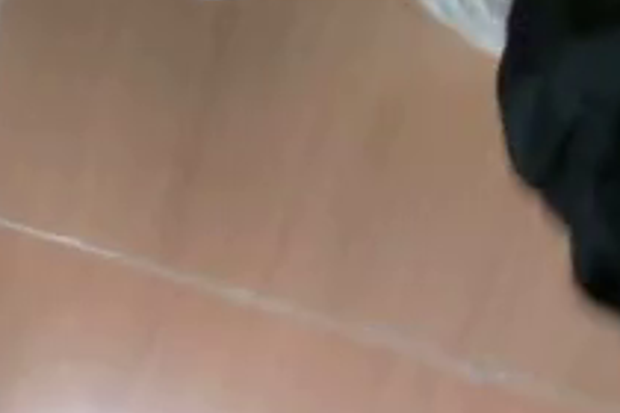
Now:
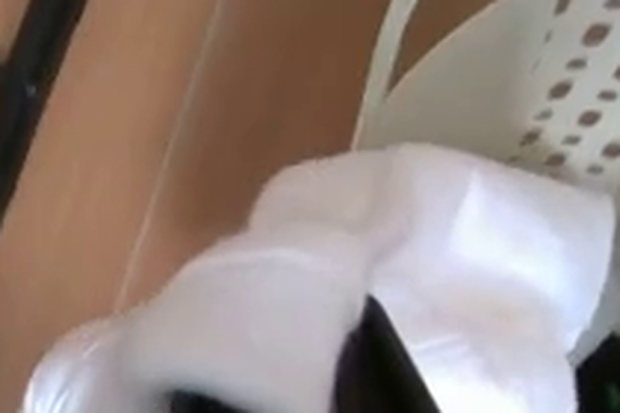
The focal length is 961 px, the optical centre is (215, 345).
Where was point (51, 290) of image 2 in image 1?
out of view
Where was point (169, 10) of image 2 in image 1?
out of view
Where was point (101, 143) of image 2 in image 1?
out of view
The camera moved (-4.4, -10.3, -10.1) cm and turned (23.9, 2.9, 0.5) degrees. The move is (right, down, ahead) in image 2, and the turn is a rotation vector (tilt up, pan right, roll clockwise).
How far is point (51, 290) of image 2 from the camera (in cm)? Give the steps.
In image 1: out of view, so can't triangulate
Depth by eye ≈ 81.8 cm
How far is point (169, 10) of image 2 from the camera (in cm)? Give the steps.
In image 1: out of view, so can't triangulate
Depth by eye ≈ 86.6 cm
